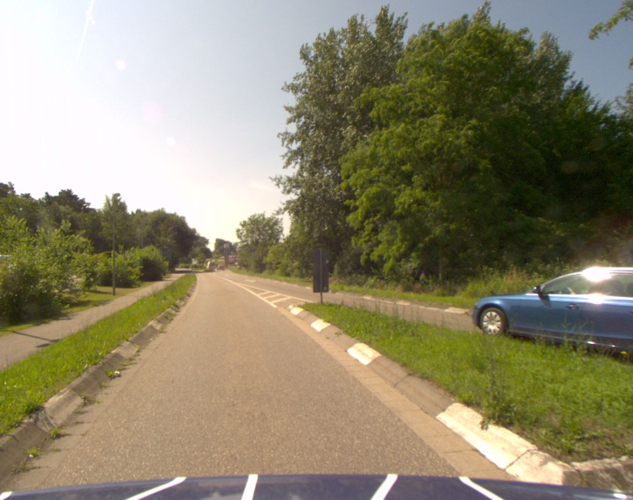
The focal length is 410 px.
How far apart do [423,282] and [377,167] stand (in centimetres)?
668

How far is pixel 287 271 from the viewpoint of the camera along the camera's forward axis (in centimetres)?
4522

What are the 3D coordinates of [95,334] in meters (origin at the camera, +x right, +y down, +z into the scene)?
(-5.33, 2.01, 9.01)

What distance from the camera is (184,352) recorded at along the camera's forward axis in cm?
747

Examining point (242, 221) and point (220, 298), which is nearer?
point (220, 298)

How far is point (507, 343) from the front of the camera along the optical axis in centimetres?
899

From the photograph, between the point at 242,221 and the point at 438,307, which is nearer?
the point at 438,307

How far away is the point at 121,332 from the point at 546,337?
27.7ft

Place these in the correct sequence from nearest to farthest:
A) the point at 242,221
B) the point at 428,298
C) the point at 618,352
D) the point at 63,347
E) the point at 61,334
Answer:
the point at 618,352, the point at 63,347, the point at 61,334, the point at 428,298, the point at 242,221

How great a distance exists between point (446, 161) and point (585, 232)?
658cm

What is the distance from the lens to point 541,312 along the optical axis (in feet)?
25.0

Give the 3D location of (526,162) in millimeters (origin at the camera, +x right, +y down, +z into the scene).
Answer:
(10040, -4232, 22541)

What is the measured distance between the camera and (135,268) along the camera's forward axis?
126 feet

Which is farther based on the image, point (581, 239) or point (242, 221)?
point (242, 221)

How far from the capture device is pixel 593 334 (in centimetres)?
688

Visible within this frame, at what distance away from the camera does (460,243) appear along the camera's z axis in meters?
22.3

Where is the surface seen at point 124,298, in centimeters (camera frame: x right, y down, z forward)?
(-1067, 267, 2115)

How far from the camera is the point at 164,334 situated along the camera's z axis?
9370 millimetres

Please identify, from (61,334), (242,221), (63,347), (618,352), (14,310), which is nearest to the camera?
(618,352)

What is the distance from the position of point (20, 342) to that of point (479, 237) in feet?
72.1

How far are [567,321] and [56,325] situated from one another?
13.0 meters

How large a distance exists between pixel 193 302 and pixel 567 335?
14.1 meters

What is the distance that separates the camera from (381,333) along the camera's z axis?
8105 mm
